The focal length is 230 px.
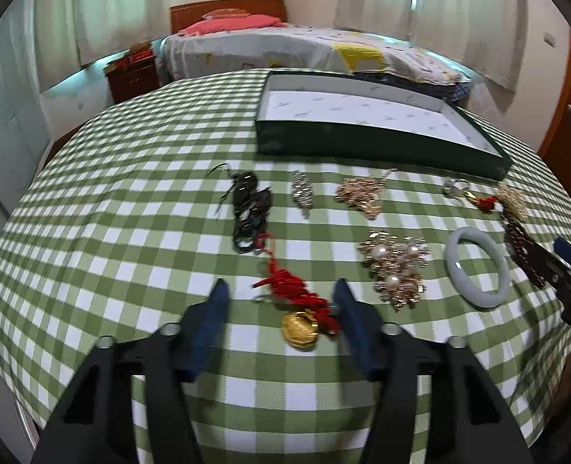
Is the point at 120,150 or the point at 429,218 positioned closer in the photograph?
the point at 429,218

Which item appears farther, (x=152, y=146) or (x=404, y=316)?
(x=152, y=146)

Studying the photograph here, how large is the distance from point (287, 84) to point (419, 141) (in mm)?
242

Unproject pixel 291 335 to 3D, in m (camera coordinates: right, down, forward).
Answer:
(0.003, 0.052, 0.109)

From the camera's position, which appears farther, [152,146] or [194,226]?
[152,146]

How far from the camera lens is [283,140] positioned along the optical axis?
195 millimetres

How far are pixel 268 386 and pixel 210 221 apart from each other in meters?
0.112

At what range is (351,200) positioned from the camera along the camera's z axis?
16.9cm

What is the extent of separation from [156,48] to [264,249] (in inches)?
95.03

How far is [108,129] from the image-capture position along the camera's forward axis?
0.280 metres

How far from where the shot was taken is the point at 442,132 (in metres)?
0.275

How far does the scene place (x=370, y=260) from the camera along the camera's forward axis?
0.138 metres

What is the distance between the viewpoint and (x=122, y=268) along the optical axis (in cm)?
13.0

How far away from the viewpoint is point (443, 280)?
12.9 centimetres

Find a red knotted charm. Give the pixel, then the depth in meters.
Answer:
(290, 285), 0.116 meters

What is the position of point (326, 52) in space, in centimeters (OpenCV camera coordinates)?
(10.8, -46.3, 47.0)

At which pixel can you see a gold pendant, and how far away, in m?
(299, 329), 0.109 m

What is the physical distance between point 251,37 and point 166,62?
1.456 meters

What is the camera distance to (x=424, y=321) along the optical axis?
11.3 cm
